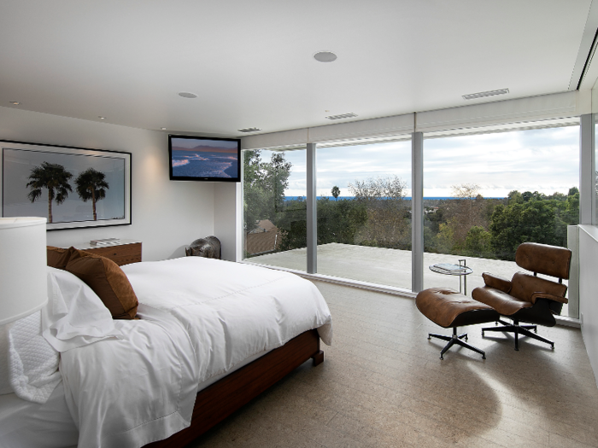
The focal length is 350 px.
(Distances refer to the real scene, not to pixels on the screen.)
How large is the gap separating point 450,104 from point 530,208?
5.27 feet

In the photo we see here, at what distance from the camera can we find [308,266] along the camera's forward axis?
6.18 metres

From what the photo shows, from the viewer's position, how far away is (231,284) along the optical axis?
109 inches

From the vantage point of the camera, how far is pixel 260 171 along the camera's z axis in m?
6.92

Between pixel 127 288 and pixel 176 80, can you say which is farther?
pixel 176 80

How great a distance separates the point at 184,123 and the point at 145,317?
425 cm

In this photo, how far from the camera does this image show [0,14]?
2.18m

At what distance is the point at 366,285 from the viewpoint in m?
5.43

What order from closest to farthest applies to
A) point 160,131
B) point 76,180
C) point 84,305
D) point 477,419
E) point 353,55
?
point 84,305 < point 477,419 < point 353,55 < point 76,180 < point 160,131

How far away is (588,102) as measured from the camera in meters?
3.69

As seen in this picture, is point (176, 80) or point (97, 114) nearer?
point (176, 80)

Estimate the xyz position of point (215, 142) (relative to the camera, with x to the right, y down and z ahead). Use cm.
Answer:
(-156, -154, 648)

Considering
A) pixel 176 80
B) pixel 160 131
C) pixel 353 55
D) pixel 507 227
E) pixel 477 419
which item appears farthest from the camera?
pixel 160 131

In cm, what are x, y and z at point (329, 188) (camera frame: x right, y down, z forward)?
(53, -62, 601)

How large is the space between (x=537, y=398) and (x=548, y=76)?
2879 millimetres

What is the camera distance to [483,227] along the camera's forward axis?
14.8 feet

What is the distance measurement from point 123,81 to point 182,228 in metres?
3.66

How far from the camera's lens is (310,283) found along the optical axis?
3.05 meters

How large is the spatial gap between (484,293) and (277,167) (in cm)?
431

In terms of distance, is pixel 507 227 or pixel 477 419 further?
pixel 507 227

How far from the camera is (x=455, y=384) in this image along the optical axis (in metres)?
2.66

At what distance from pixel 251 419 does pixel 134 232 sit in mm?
4655

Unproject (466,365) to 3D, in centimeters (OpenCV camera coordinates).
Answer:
(144, 122, 296)
